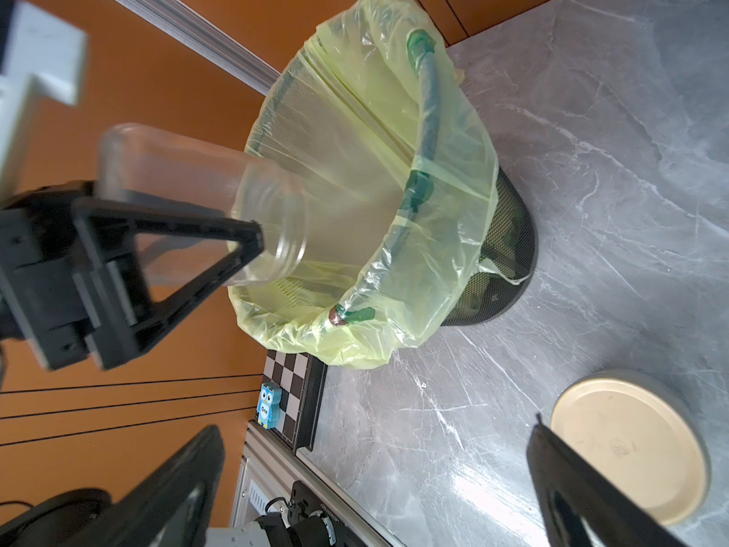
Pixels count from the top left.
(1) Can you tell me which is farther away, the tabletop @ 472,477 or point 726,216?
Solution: the tabletop @ 472,477
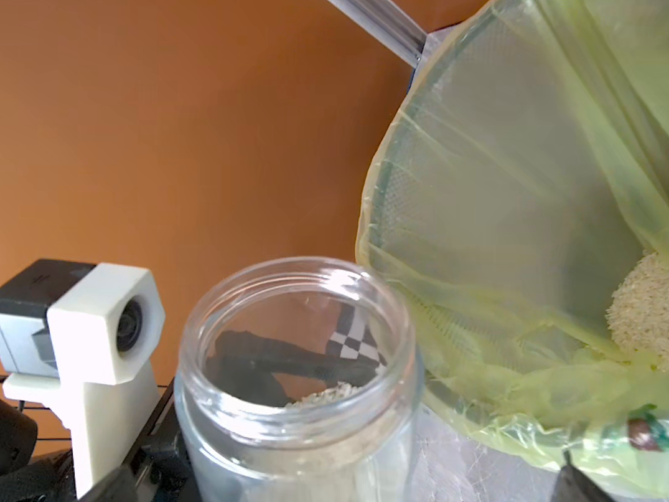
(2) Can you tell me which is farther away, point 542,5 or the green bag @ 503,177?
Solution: the green bag @ 503,177
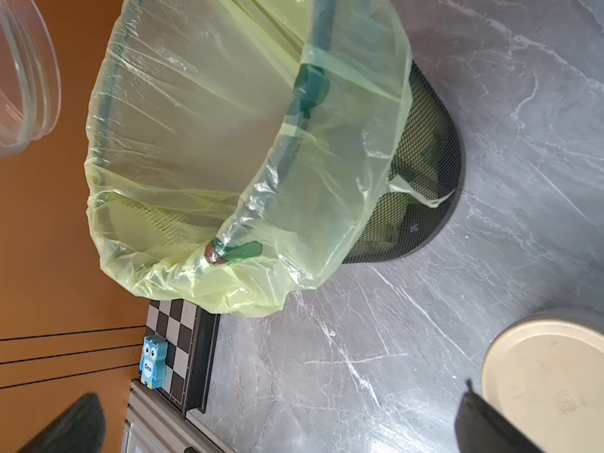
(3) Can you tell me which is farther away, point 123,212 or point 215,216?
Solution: point 215,216
